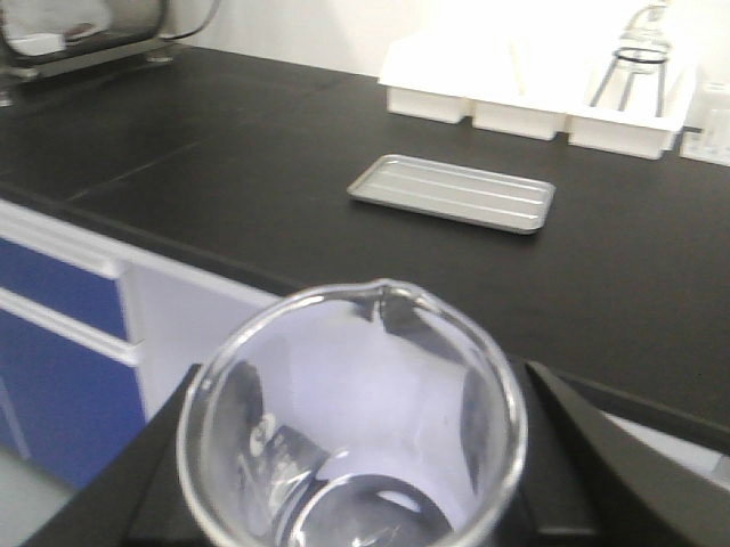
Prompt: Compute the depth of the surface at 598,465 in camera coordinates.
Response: 8 centimetres

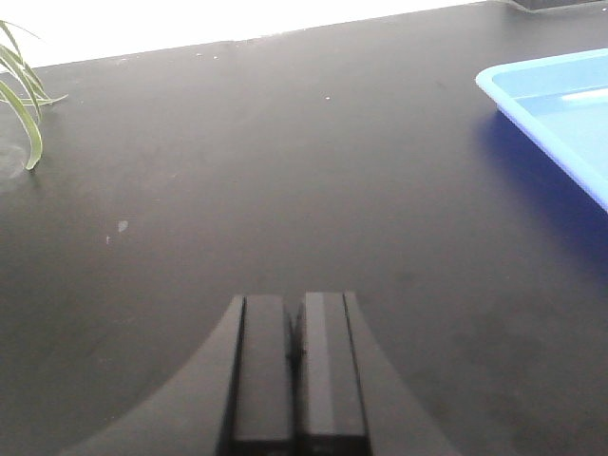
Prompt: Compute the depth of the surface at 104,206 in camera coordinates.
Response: 41 centimetres

